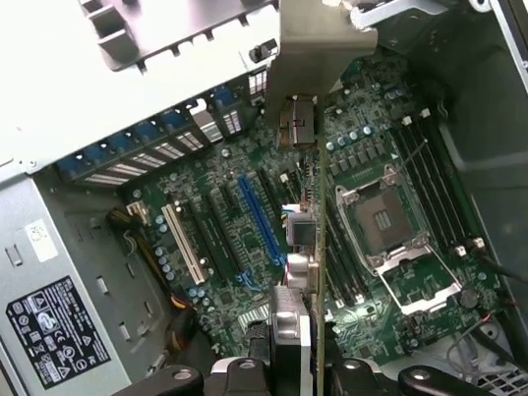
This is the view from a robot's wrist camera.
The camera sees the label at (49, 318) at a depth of 26 cm.
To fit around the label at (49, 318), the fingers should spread 5 cm.
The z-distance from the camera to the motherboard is 39 cm.
